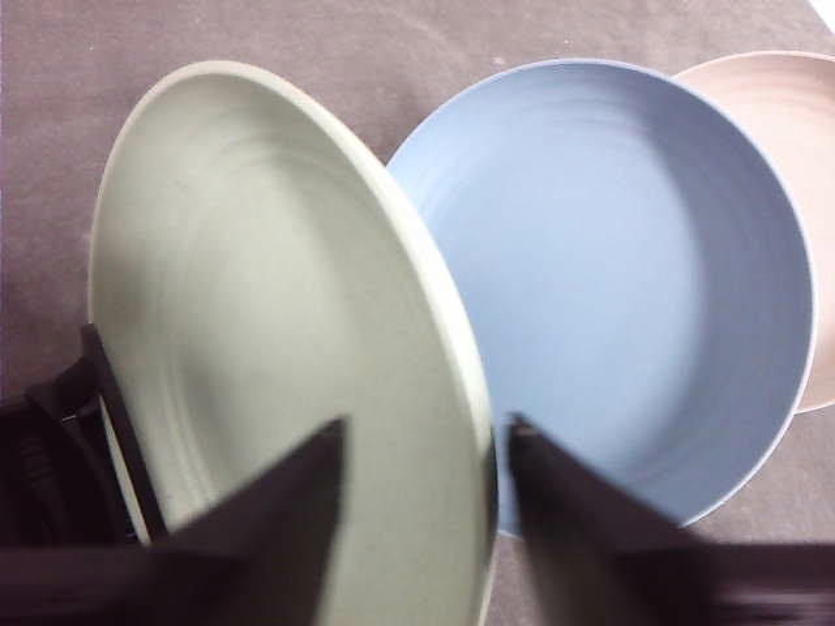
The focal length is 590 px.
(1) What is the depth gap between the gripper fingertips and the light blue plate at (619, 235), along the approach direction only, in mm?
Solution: 123 mm
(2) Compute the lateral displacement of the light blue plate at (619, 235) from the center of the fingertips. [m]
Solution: right 0.078 m
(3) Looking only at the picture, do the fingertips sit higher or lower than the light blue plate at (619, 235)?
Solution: lower
